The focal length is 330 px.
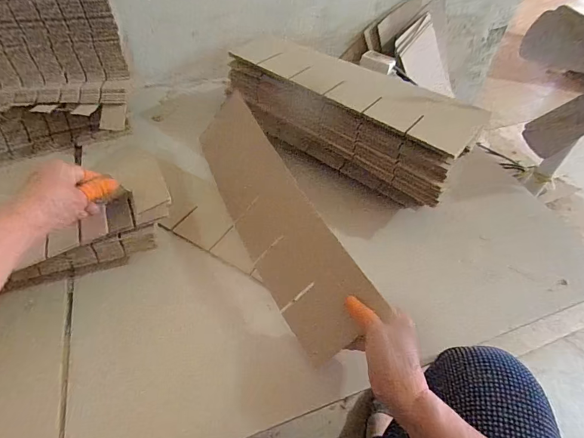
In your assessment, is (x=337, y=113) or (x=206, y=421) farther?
(x=337, y=113)

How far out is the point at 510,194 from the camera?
63.0cm

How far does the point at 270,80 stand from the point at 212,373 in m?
0.486

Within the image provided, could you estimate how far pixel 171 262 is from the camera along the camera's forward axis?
0.509 m

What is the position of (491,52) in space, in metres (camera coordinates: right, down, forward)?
(0.649, -0.542, 1.091)

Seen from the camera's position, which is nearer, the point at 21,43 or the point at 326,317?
the point at 326,317

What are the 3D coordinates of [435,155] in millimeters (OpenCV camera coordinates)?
(208, -92, 485)

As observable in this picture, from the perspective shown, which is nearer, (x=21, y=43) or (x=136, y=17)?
(x=21, y=43)

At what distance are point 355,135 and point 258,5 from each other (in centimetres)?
48.0

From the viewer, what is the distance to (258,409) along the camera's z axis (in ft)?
1.281

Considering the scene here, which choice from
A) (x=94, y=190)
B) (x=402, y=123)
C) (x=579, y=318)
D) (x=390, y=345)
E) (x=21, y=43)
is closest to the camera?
(x=390, y=345)

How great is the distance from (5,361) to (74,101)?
0.443 meters

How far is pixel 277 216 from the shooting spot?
0.457 m

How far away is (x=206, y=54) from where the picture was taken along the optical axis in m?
0.816

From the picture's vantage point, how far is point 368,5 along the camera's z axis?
2.849 feet

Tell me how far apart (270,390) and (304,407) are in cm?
4.5

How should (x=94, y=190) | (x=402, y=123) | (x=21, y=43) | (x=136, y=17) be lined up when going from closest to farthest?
(x=94, y=190)
(x=402, y=123)
(x=21, y=43)
(x=136, y=17)

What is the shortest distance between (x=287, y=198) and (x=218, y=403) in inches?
10.38

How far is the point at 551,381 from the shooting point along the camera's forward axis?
84.7 centimetres

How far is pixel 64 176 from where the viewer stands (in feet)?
1.123

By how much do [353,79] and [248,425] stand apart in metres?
0.548

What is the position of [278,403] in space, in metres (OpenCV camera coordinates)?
(-0.016, 0.217, 0.393)

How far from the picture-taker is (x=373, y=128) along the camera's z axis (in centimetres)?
52.9
